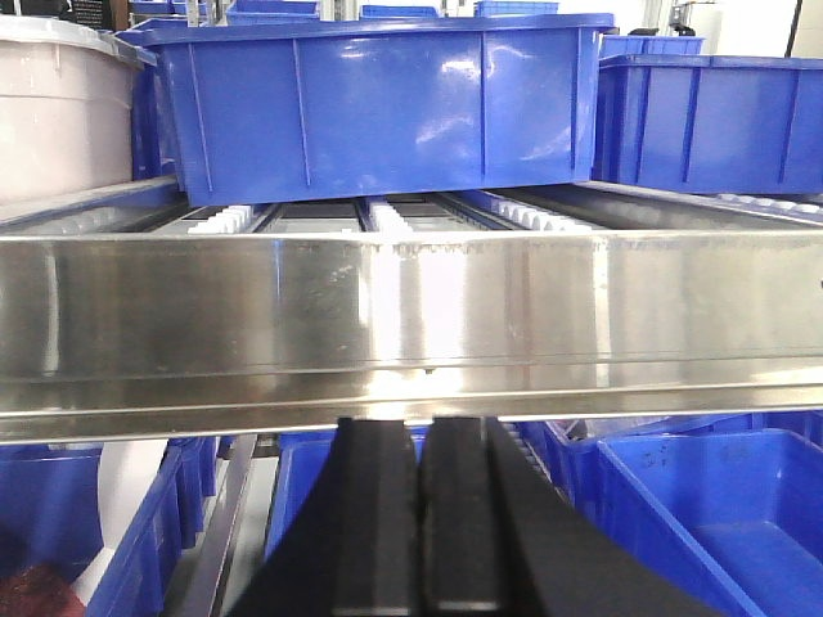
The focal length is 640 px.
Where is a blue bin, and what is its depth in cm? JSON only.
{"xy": [490, 97], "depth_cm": 64.8}
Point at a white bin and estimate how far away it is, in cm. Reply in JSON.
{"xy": [67, 76], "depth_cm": 53.3}
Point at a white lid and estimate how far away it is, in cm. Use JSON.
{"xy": [18, 28], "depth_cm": 49.6}
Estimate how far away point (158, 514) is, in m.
0.764
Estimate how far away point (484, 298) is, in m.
0.307
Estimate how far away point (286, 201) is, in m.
0.656
